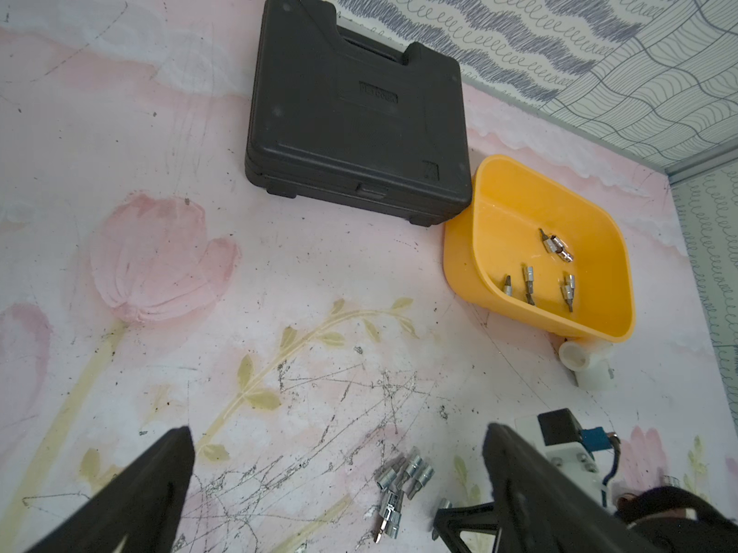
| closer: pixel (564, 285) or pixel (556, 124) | Pixel (564, 285) |
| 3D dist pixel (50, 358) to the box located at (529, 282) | 0.49 meters |
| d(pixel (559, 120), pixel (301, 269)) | 0.57 meters |
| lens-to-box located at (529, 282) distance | 0.43 meters |
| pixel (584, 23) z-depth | 0.44 meters |
